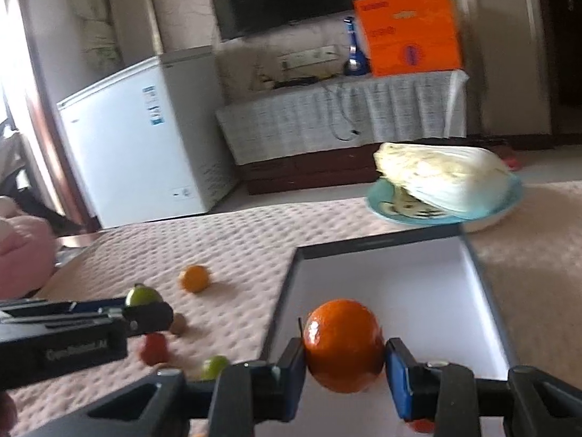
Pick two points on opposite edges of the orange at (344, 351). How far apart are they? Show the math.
Physical size ≈ 3.4 cm
Edge pixels: (338, 300), (350, 392)
Apparent size = sqrt((350 - 338)^2 + (392 - 300)^2) = 93 px
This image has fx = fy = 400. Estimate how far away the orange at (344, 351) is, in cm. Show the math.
Distance from the camera = focal length * physical size / apparent size = 400 * 3.4 / 93 = 14.6 cm
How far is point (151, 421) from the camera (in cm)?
6.4
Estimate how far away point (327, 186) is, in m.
1.95
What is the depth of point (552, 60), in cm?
171.6
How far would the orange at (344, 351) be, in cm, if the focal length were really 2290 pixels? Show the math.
Distance from the camera = focal length * physical size / apparent size = 2290 * 3.4 / 93 = 83.7 cm
